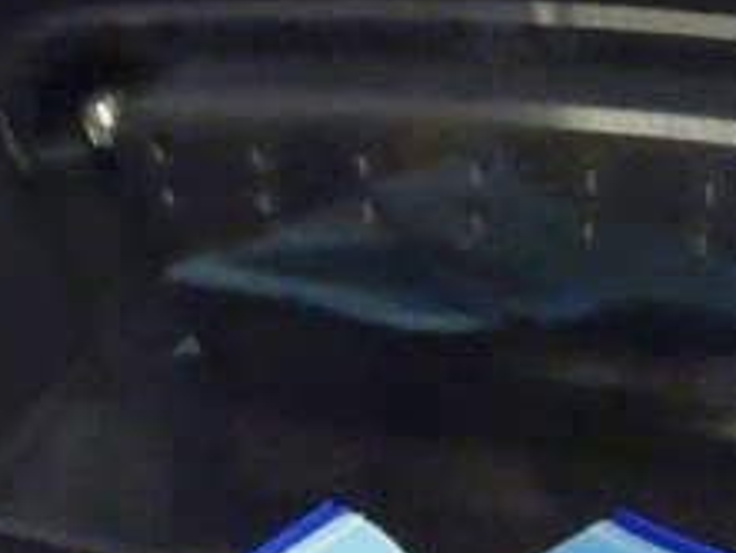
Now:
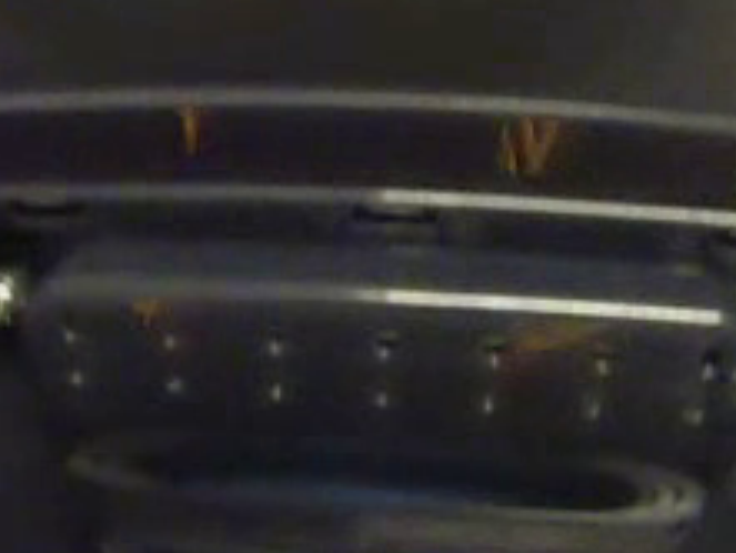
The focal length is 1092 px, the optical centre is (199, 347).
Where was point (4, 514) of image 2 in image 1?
[104, 353]
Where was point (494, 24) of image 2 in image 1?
out of view
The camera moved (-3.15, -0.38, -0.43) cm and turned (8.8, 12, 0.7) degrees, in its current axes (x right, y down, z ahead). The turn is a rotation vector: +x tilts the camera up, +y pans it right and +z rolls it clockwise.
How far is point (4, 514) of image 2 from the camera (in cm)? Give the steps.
Same point in image 1: (104, 353)
Lens distortion: too large to triangulate
Depth ~ 26.0 cm
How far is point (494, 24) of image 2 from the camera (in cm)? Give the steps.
Same point in image 1: out of view, so can't triangulate
Depth ~ 64.6 cm
